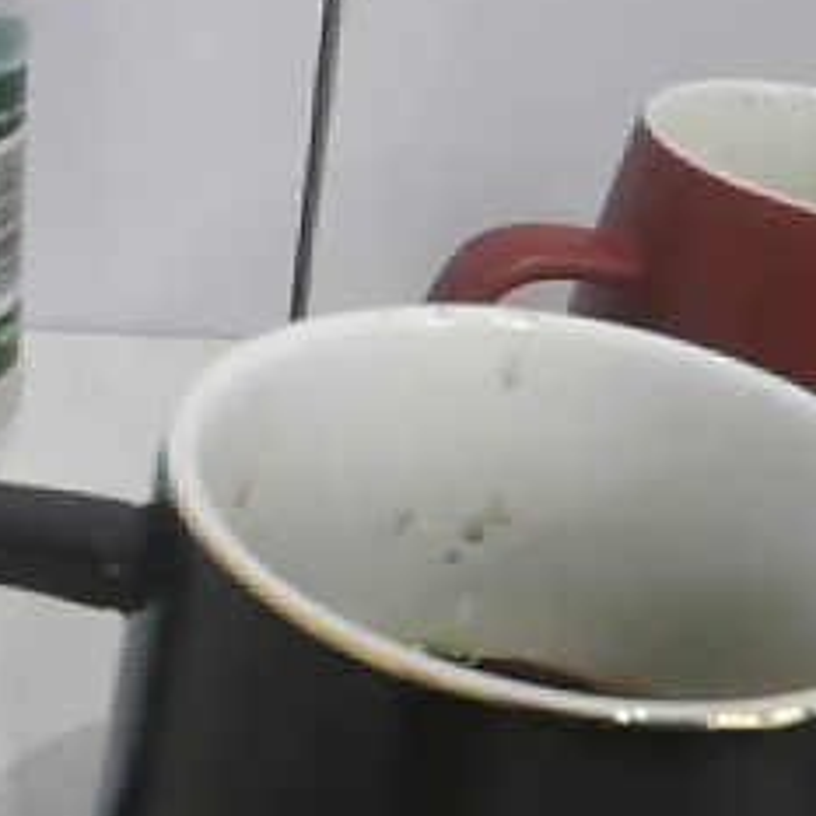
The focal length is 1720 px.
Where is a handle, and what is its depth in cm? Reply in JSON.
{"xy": [509, 257], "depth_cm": 28.0}
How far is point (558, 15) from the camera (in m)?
0.374
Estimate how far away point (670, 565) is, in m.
0.199
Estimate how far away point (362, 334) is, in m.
0.194
